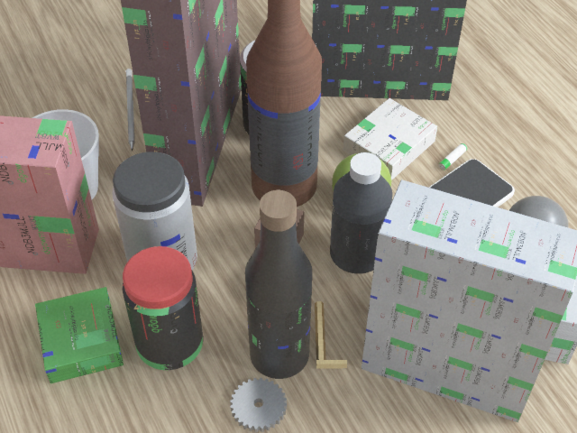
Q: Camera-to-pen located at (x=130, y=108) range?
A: Looks like 44.7 in.
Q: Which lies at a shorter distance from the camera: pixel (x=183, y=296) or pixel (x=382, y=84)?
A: Pixel (x=183, y=296).
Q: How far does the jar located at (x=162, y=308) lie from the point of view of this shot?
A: About 32.5 in.
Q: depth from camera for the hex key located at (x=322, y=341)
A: 36.4 in, roughly.
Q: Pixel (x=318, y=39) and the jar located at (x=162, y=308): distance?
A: Estimated: 16.5 in.
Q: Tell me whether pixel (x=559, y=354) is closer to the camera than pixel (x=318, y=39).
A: yes
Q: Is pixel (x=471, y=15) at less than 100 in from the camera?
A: yes
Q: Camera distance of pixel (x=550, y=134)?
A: 44.0 in, roughly.
